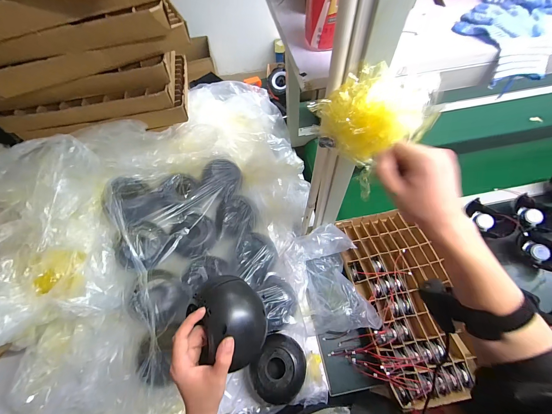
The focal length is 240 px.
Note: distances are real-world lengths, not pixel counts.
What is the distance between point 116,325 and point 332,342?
21.98 inches

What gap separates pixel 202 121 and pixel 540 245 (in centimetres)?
111.2

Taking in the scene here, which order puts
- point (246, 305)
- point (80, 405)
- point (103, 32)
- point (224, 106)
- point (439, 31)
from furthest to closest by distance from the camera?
point (224, 106) → point (103, 32) → point (80, 405) → point (439, 31) → point (246, 305)

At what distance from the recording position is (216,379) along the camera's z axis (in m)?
0.29

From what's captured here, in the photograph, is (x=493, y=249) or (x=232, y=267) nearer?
(x=232, y=267)

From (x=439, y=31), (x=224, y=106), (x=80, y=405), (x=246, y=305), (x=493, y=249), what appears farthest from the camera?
(x=224, y=106)

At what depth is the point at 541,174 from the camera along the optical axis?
1034 mm

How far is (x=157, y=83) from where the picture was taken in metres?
0.64

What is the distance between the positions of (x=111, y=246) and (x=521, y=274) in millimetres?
1097

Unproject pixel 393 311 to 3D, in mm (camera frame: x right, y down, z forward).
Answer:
(296, 263, 601)

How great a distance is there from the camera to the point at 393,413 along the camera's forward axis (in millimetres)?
483

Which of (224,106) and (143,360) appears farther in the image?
(224,106)

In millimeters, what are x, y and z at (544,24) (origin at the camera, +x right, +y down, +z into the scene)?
(426, -291, 380)

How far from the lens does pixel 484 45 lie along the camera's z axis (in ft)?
1.20

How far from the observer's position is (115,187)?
63.1 cm

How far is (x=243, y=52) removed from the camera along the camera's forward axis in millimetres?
2476

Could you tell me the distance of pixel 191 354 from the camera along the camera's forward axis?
1.010 feet

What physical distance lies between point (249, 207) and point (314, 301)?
31.9cm

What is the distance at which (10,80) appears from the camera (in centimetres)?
53.2

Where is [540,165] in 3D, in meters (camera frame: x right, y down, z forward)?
(1.151, -0.181, 1.039)

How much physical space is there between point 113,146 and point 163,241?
1.030 ft

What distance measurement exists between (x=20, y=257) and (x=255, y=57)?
2.62m

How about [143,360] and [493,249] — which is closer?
[143,360]
